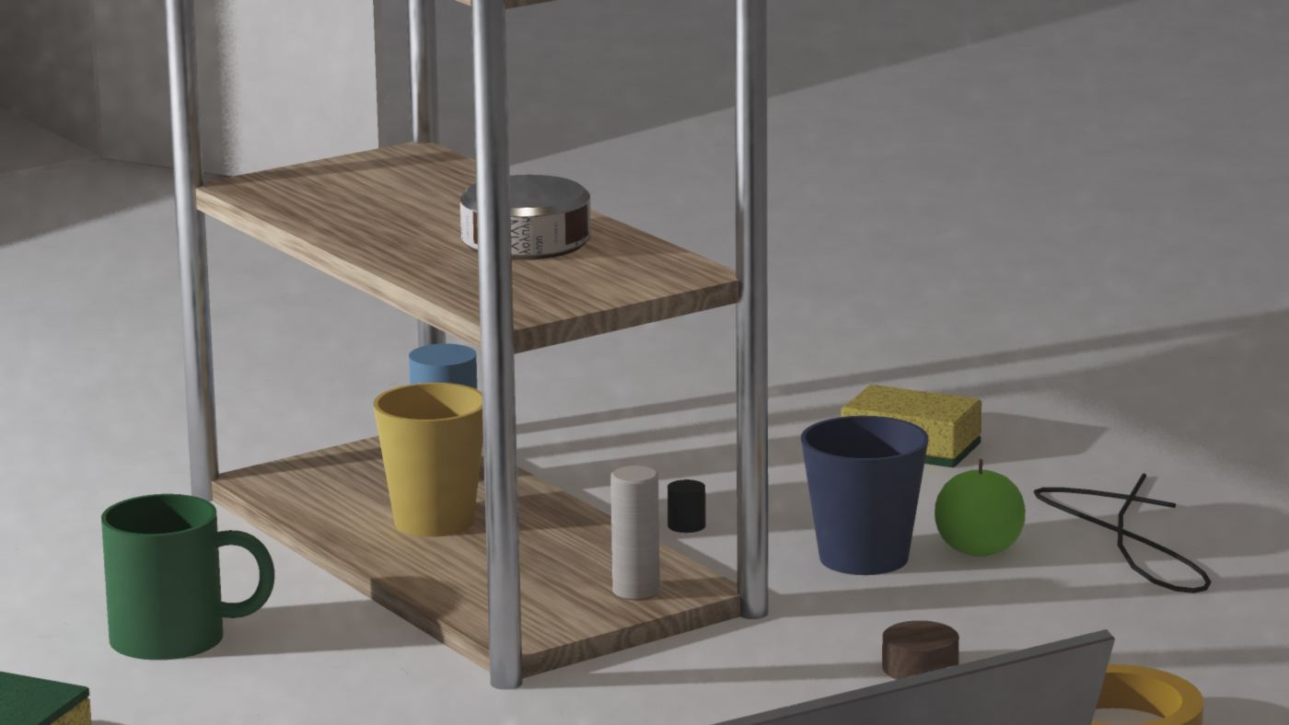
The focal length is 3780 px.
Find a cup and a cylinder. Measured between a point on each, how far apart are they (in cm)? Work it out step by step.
Cup: pixel (431, 455), depth ~ 254.6 cm
Cylinder: pixel (686, 506), depth ~ 260.8 cm
Difference in the image plane ~ 17.6 cm
Depth difference = 260.8 - 254.6 = 6.2 cm
Straight-line distance = sqrt(difference in the image plane**2 + depth difference**2) = sqrt(17.6**2 + 6.2**2) = 18.7 cm
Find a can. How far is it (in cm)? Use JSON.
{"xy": [537, 216], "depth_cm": 243.1}
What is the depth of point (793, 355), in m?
2.966
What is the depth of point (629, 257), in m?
2.447
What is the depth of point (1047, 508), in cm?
265.0
